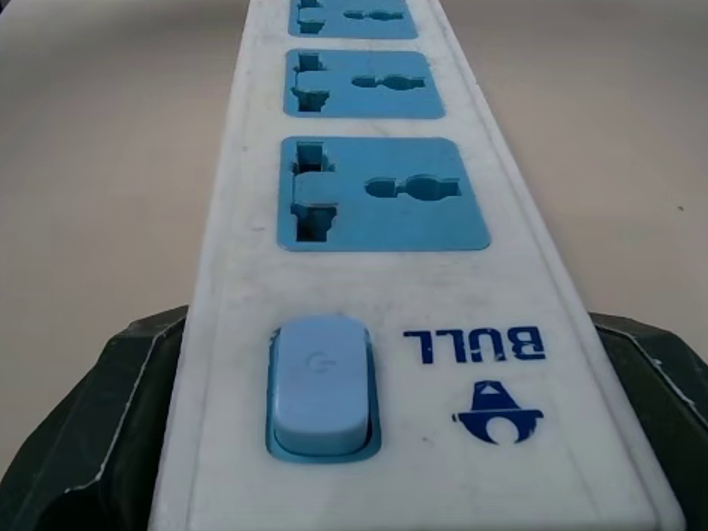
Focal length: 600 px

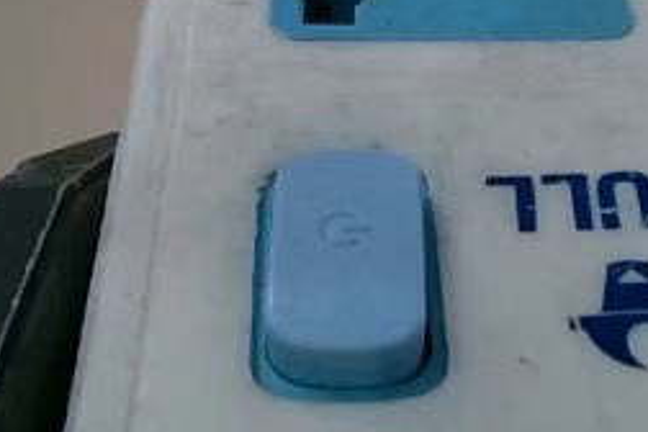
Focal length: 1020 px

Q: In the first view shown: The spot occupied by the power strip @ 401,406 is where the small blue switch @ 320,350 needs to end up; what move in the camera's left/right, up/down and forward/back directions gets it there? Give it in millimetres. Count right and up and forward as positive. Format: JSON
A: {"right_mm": 9, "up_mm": -6, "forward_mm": -2}
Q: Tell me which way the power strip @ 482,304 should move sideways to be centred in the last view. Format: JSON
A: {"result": "left"}
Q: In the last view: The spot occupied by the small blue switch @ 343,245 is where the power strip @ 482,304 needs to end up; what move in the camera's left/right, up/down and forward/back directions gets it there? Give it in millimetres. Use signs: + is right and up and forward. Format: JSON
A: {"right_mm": -9, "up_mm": 4, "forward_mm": -1}
